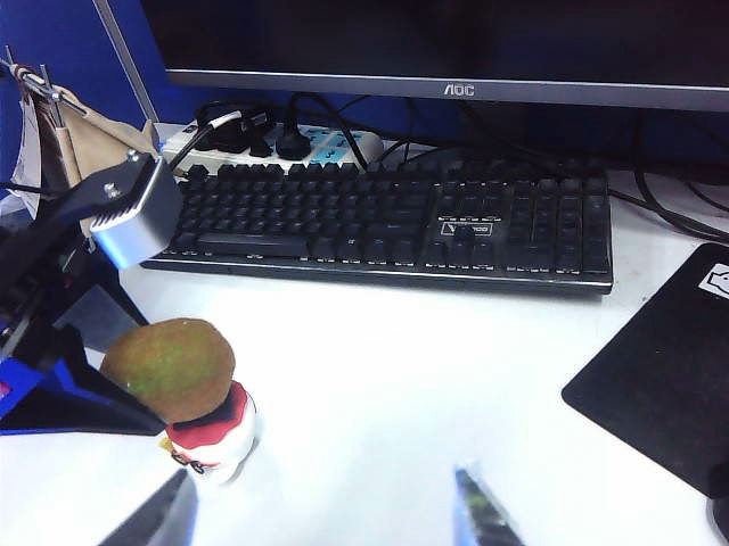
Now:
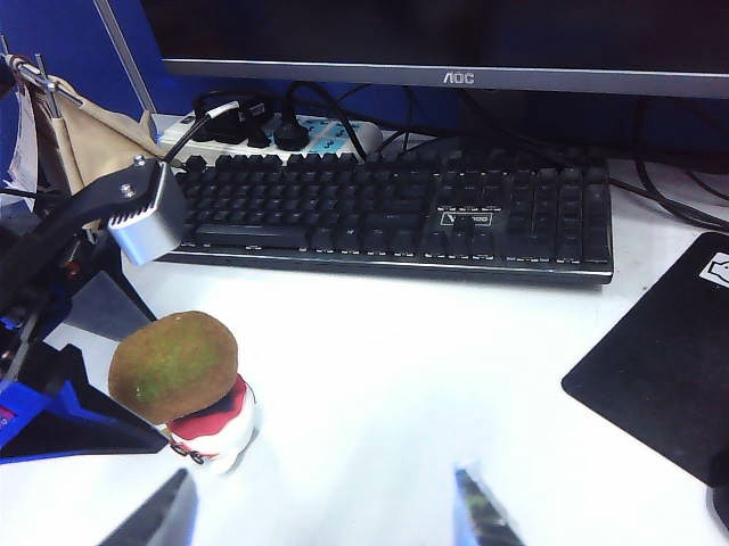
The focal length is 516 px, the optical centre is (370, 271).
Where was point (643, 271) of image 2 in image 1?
[642, 281]
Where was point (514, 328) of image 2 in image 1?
[514, 337]
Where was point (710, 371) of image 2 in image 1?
[709, 382]
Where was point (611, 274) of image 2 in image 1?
[610, 285]
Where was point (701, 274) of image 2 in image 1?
[700, 285]
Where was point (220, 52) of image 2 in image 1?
[223, 63]
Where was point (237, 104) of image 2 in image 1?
[239, 113]
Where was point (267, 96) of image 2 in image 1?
[269, 105]
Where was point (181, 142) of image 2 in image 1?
[184, 151]
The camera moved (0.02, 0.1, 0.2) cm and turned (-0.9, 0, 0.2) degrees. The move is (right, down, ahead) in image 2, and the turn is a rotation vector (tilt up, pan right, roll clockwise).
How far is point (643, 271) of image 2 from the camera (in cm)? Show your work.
Same point in image 1: (642, 281)
Lens distortion: small
With the camera's turn undone = (642, 281) rotated by (0.9, 0, -0.2) degrees = (642, 272)
Shift in x = 642 - 643 = -1 px, too small to triangulate
Depth ≈ 41.3 cm
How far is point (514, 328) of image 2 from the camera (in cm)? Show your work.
Same point in image 1: (514, 337)
Lens distortion: small
With the camera's turn undone = (514, 337) rotated by (0.9, 0, -0.2) degrees = (514, 328)
Shift in x = 514 - 514 = 0 px, too small to triangulate
Depth ≈ 38.9 cm
